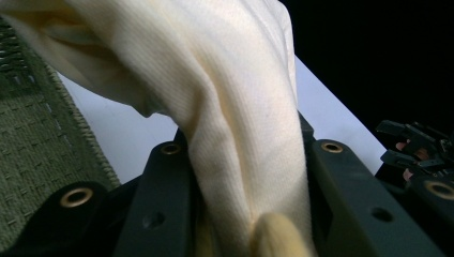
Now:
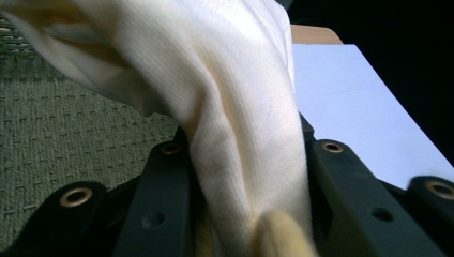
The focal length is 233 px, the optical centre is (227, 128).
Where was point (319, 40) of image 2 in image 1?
hidden
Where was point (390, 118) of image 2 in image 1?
[299, 84]
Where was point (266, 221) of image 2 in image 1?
moved
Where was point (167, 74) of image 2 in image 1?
moved
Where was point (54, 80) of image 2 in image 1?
out of view
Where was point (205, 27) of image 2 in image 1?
moved
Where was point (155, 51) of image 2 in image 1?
moved
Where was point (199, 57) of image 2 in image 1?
moved
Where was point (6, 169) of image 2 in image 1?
out of view
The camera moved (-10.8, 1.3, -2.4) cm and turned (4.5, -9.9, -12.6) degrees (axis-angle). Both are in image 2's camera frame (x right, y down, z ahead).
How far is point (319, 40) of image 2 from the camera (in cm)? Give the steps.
Match in image 1: hidden, so can't triangulate
Depth ≈ 63.5 cm
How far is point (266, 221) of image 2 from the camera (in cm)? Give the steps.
Match in image 1: it moved, so can't triangulate
Depth ≈ 6.5 cm
